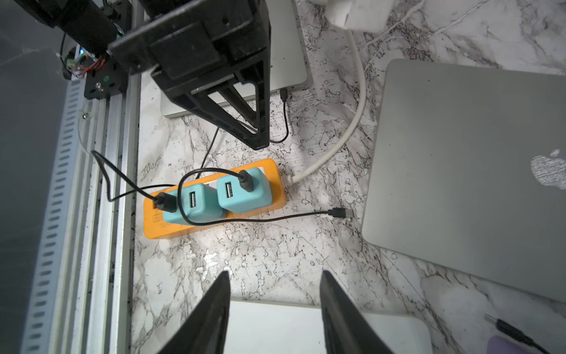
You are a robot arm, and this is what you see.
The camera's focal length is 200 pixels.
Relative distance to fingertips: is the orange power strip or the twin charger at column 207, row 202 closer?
the twin charger
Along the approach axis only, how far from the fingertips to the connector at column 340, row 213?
11.2 cm
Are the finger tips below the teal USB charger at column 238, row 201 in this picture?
yes
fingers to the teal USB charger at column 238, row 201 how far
8.0 cm
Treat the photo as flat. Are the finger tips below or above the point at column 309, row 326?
above
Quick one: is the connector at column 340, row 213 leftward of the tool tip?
no
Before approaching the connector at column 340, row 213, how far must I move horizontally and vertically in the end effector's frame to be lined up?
6.9 cm to the right, 4.5 cm down
